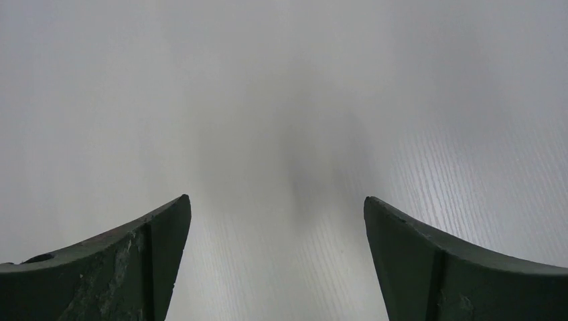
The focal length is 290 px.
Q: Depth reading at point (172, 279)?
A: 0.124 metres
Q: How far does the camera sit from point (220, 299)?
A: 0.276 metres
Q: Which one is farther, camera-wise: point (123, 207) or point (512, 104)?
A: point (123, 207)
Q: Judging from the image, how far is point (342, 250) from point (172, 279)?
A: 0.158 metres
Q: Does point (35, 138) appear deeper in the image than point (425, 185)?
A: yep
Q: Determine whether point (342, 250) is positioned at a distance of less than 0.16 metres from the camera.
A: nope
